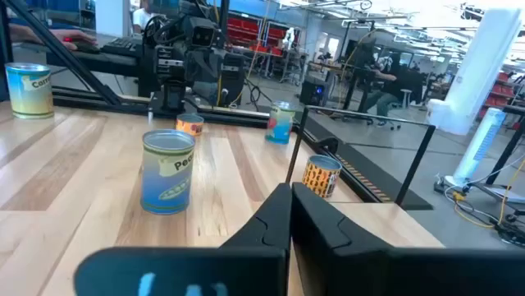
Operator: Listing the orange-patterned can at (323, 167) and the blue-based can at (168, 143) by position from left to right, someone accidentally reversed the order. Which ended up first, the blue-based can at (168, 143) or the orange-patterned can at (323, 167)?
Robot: the orange-patterned can
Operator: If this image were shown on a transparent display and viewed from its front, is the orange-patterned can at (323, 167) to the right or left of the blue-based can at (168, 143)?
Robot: right
